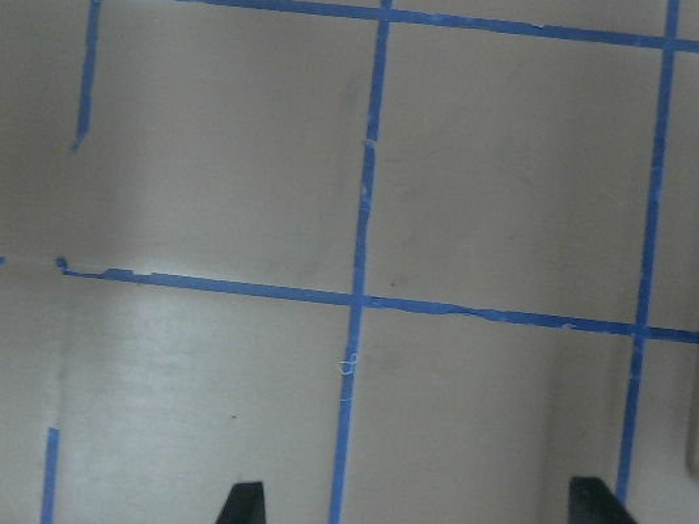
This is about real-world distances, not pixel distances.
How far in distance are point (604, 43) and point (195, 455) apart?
0.485m

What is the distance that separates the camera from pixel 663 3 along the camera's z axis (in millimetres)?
500

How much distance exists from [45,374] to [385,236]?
0.313 meters

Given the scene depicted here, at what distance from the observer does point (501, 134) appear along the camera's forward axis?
0.506m

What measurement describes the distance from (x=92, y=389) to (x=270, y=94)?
292 mm

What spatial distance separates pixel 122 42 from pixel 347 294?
283mm

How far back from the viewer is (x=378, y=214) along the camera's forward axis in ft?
1.675

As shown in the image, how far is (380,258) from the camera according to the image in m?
0.510

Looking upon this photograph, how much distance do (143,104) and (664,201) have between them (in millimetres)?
442

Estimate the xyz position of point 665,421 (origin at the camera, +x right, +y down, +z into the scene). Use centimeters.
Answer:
(26.4, 13.3, 49.6)

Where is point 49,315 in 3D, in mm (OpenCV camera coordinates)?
(-255, 45, 525)

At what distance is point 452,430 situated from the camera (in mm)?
506

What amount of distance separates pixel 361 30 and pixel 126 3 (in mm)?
199

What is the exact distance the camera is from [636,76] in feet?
1.641

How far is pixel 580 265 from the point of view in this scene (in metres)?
0.501

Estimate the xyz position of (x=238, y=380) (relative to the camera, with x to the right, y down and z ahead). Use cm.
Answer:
(-9.4, 10.0, 51.6)

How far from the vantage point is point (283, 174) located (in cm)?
51.5

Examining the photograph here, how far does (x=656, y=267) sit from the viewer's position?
0.498 metres
